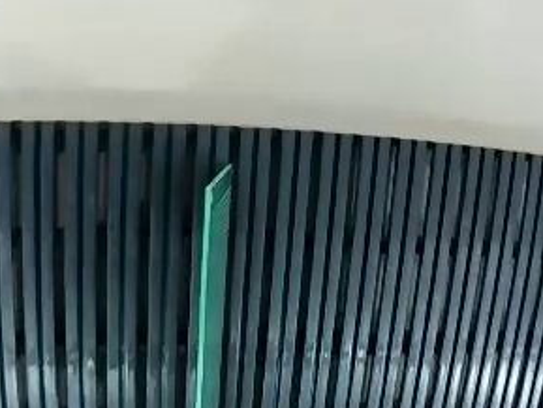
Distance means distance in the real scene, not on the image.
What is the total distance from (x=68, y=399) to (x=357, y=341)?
0.122 meters

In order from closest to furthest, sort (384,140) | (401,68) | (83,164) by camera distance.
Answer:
1. (83,164)
2. (384,140)
3. (401,68)

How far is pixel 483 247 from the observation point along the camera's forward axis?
0.935 feet

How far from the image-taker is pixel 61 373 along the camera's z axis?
0.833 ft

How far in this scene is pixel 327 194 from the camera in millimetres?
262

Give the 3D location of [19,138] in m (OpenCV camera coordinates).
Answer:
(-0.092, -0.026, 0.236)

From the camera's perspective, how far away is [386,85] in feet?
0.935

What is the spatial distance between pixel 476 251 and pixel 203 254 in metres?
0.117

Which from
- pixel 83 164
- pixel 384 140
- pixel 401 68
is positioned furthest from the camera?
pixel 401 68

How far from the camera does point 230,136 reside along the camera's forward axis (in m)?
0.251

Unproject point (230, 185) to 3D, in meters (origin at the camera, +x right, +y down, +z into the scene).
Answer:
(-0.015, -0.007, 0.252)

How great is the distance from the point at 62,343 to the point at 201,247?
6.8 centimetres

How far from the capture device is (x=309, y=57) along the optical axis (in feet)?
0.904

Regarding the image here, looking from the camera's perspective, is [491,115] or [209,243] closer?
[209,243]

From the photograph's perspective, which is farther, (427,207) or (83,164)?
(427,207)

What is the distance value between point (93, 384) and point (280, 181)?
0.109 m

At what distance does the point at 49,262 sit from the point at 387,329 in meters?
0.141

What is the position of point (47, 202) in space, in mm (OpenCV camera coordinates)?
(-82, -2, 239)

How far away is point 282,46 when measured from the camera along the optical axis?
272 mm

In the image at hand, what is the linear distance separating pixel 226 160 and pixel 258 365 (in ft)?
0.282

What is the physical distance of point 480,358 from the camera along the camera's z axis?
0.290m

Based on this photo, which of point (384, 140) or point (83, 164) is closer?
point (83, 164)

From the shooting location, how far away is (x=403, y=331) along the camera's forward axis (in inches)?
10.97
